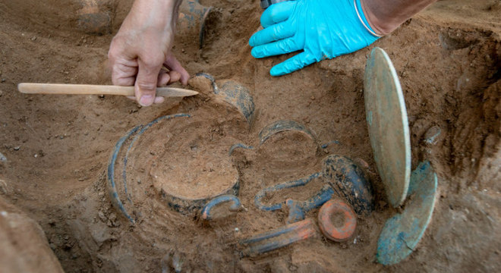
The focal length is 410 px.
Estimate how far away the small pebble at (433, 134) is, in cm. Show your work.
Edge pixels: (437, 125), (426, 144)
True span: about 2.5 cm
Span in pixels = sqrt((437 - 426)^2 + (144 - 125)^2) = 22 px
Depth = focal length * true span / span in pixels = 410 * 2.5 / 22 = 46.6 cm
